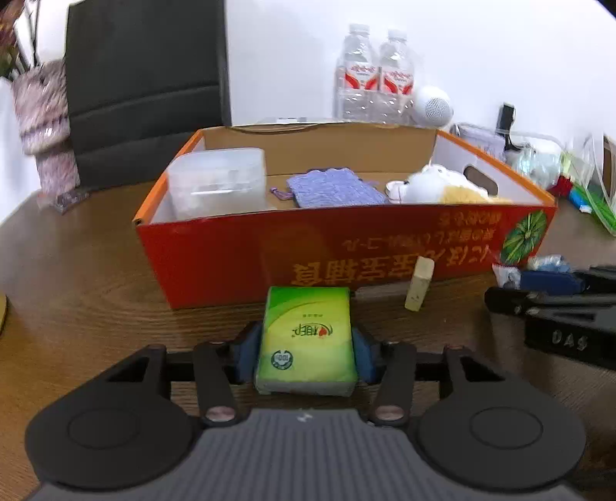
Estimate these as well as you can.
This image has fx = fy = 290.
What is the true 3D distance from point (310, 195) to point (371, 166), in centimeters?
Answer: 13.6
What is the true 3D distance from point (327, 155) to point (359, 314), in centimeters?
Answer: 24.1
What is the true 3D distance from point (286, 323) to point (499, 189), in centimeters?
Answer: 26.8
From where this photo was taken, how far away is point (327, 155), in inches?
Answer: 13.9
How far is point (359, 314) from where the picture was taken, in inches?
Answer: 7.2
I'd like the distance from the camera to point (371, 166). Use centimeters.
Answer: 37.2
